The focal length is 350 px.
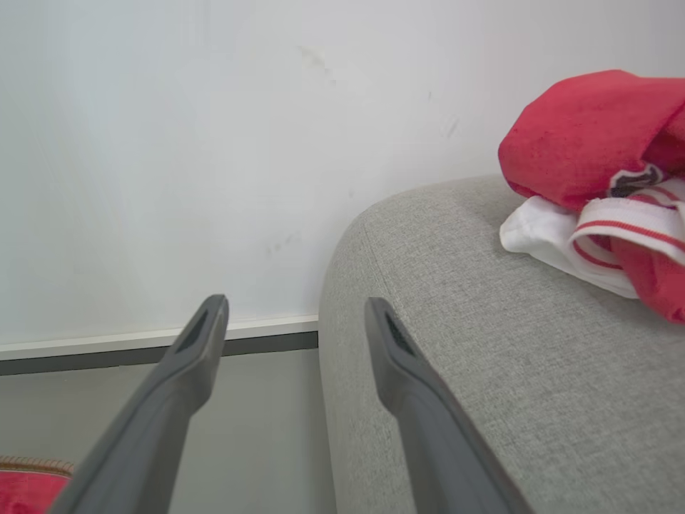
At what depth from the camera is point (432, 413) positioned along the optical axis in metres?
0.071

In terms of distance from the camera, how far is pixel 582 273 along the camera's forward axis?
184mm

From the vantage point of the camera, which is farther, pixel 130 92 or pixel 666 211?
pixel 130 92

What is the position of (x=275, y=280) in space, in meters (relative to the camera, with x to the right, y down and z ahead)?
(-0.106, 0.037, 0.527)

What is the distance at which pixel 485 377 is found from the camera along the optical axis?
157mm

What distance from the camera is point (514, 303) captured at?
0.604ft

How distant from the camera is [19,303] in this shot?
1.528 ft

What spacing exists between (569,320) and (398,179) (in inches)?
13.15

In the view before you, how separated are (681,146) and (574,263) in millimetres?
62

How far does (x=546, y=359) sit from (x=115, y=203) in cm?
47.6

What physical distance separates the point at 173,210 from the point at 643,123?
0.447 metres

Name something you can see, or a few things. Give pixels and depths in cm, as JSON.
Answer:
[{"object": "plain white wall", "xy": [95, 143], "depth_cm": 38.0}]

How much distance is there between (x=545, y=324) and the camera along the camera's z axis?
0.169 meters

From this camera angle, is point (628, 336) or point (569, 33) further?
point (569, 33)

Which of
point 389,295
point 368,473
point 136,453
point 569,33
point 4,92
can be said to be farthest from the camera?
point 569,33

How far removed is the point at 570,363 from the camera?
15.1cm

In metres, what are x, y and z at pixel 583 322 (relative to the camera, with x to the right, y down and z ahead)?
(0.108, 0.030, 0.166)

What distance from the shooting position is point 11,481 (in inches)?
9.70
